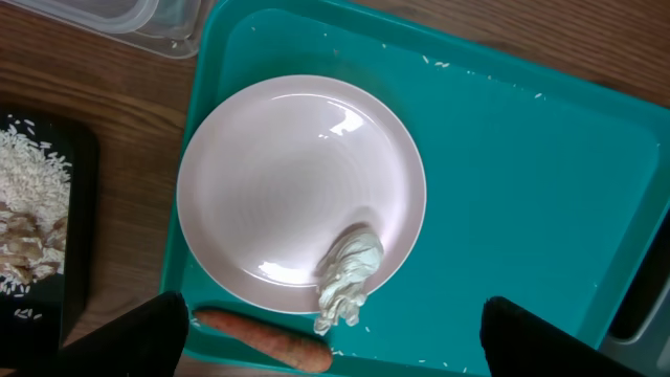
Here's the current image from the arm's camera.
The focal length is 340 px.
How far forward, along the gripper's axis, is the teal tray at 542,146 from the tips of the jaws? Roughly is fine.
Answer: 21 cm
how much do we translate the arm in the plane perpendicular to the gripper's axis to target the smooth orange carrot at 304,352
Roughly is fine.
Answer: left by 3 cm / down by 18 cm
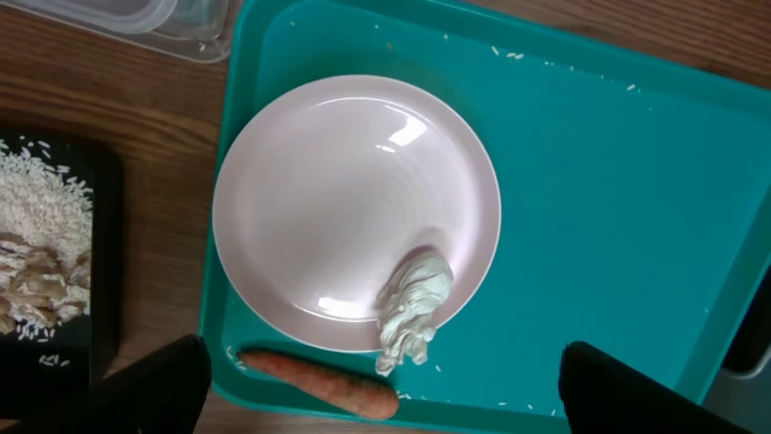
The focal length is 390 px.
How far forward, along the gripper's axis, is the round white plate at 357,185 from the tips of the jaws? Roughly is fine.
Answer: 18 cm
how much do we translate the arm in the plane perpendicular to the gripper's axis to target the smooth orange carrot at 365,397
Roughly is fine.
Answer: left by 1 cm / down by 17 cm
